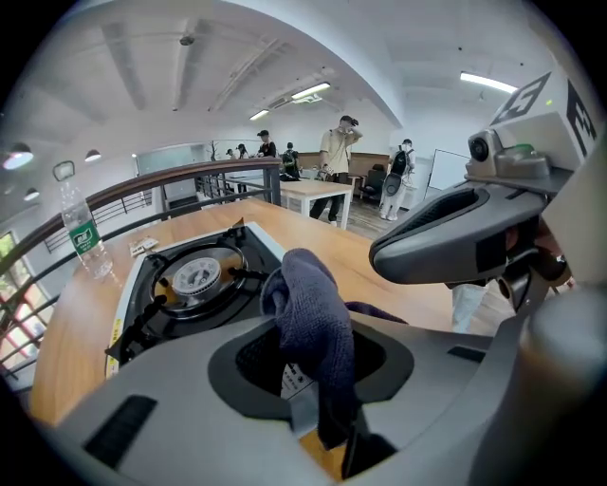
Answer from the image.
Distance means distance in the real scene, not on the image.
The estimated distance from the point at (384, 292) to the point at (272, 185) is 103.2 cm.
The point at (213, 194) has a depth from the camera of 293.5 cm.
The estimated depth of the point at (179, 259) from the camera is 18.0 cm.
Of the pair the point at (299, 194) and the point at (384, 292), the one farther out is the point at (299, 194).
